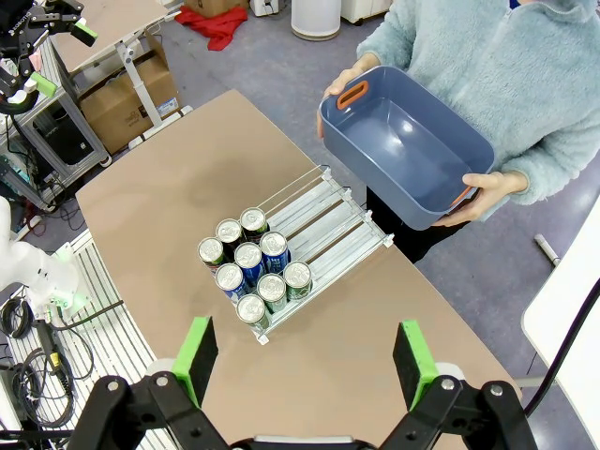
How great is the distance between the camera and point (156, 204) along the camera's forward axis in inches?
32.62

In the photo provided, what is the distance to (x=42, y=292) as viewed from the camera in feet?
2.428

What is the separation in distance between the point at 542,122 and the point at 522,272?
1.600 meters

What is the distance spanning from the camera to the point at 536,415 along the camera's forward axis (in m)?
1.342

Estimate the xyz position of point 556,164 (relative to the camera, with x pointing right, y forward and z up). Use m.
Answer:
(0.492, 0.500, 0.130)

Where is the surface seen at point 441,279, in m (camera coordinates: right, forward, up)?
(0.759, 1.675, -0.252)

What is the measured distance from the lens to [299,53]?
7.523 ft

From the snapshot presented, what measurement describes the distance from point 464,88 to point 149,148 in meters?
0.831

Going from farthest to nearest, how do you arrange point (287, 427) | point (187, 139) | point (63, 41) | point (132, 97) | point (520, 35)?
point (132, 97) > point (63, 41) > point (187, 139) > point (287, 427) > point (520, 35)

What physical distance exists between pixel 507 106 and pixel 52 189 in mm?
2250

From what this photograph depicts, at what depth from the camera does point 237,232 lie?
656mm

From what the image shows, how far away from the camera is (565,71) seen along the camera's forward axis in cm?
35.0

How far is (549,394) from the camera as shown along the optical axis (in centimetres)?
137.9

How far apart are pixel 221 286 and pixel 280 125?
5.337 ft

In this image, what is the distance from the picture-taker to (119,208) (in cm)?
82.6

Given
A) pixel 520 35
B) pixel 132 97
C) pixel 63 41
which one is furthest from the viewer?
pixel 132 97

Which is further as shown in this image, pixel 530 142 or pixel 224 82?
pixel 224 82

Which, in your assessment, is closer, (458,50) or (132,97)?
(458,50)

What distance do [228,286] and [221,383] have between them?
0.236 meters

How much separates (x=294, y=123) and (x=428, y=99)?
157.0cm

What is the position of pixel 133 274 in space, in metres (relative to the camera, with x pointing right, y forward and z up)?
(-0.404, 0.755, -0.102)

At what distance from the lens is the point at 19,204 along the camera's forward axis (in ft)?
5.813
